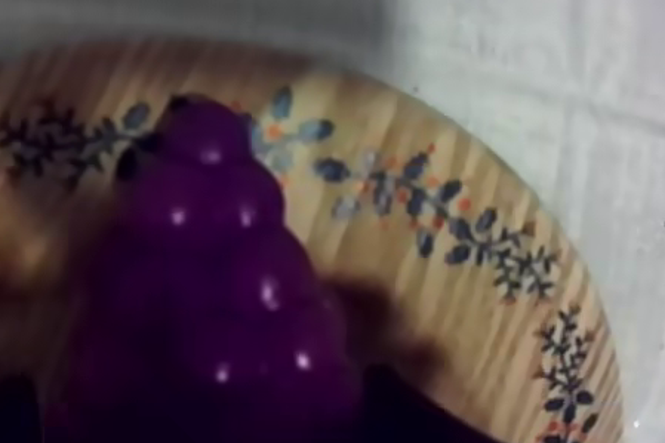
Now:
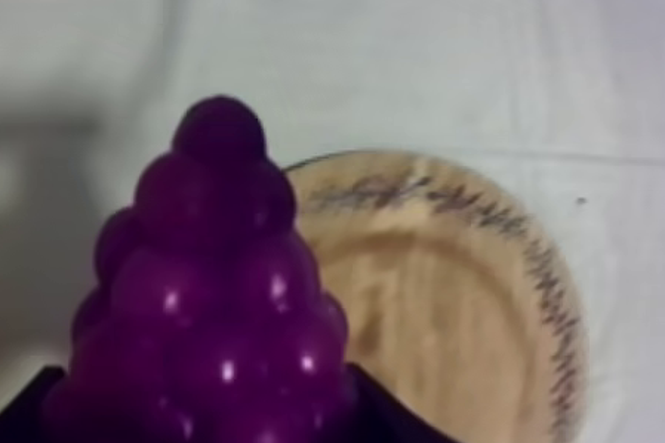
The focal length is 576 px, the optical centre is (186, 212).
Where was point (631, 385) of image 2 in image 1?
out of view
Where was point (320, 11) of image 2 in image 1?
out of view
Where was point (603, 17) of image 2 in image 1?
out of view
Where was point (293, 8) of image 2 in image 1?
out of view
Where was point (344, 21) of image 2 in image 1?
out of view
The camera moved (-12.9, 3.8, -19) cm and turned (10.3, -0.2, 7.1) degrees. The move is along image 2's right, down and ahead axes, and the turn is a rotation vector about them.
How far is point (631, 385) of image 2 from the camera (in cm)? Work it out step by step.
In image 1: out of view, so can't triangulate
Depth ≈ 32.6 cm
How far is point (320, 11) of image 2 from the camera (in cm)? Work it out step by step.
In image 1: out of view, so can't triangulate
Depth ≈ 35.8 cm
